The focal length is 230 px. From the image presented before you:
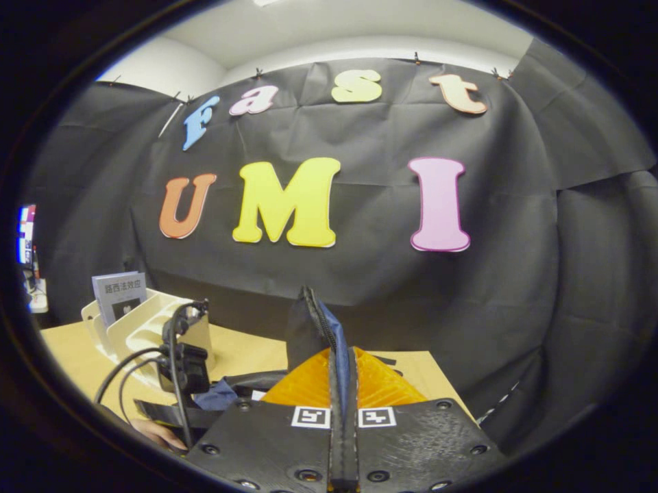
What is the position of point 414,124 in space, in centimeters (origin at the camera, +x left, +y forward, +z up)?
(-26.2, 58.5, 45.4)

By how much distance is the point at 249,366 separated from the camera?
48.9 centimetres

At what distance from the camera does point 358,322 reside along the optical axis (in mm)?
597

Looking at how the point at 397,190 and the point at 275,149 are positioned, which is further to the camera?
the point at 275,149

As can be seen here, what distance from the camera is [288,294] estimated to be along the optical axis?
0.631 m

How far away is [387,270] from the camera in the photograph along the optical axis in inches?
22.39

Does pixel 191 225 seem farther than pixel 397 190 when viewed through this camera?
Yes

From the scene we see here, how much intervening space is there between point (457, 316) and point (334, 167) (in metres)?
0.610

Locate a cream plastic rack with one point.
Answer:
(138, 329)

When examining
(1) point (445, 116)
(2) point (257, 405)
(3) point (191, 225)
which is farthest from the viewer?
(3) point (191, 225)

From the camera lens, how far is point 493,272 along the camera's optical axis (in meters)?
0.496

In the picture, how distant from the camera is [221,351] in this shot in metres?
0.542

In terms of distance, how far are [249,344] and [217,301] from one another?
20.7 cm

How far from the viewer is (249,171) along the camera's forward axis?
70.9 centimetres

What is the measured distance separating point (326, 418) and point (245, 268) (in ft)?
2.196

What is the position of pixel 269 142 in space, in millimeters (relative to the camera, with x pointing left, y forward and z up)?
(212, 706, 424)

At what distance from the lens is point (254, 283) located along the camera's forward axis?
0.658 meters

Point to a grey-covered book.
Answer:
(118, 293)

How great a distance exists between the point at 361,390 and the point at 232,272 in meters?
0.684
